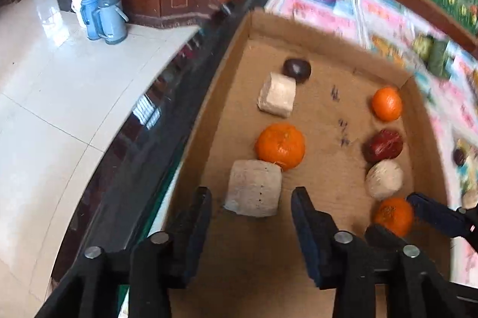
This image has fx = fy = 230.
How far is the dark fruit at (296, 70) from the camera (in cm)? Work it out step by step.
Physical span ≈ 2.3 cm
Opposite edges: (296, 58), (296, 83)
Span in pixels = 83 - 58 = 25 px
Depth = focal length * physical span / span in pixels = 230 * 2.3 / 25 = 21.2 cm
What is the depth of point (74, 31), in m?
1.246
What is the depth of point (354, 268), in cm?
5.9
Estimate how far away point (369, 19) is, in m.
0.364
